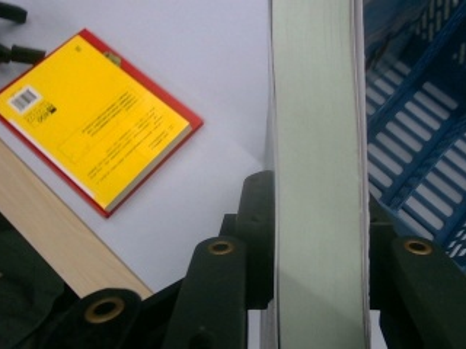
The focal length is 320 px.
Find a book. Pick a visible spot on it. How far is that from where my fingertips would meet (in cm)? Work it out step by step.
Where the fingertips would meet: at (295, 193), depth: about 11.2 cm
Book: at (99, 121), depth: about 40.3 cm
Ahead = object depth - fingertip depth = 40.3 - 11.2 = 29.1 cm
Right of the fingertips: about -22.7 cm
Down from the fingertips: about -7.5 cm
Straight-line distance = sqrt(ahead^2 + right^2 + down^2) = sqrt(29.1^2 + (-22.7)^2 + (-7.5)^2) = 37.7 cm
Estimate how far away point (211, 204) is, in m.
0.401
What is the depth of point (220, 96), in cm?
45.4
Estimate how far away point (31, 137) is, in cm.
39.4
